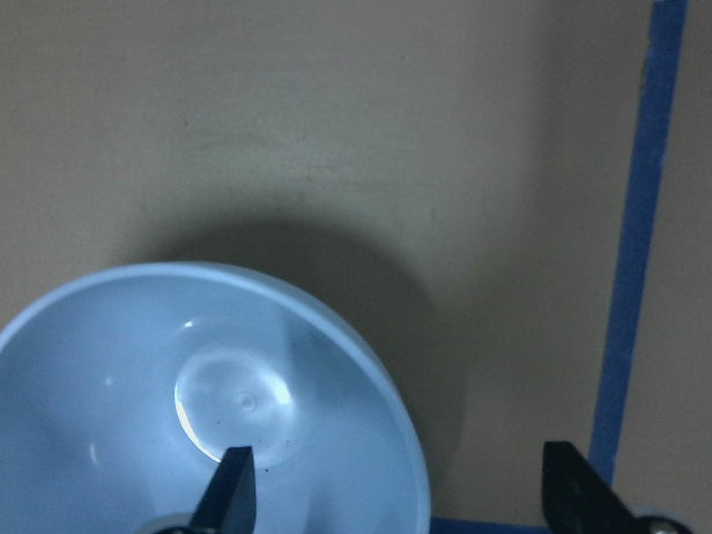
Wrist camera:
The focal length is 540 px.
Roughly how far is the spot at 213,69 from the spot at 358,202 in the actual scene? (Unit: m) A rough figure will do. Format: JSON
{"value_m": 0.07}

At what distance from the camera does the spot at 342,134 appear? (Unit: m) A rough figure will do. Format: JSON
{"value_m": 0.19}

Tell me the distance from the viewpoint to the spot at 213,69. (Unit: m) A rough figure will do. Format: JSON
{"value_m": 0.19}

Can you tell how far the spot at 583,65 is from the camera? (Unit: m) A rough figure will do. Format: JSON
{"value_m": 0.17}

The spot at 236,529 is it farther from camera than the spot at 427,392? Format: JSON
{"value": false}

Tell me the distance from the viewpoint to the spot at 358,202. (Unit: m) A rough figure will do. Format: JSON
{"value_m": 0.19}

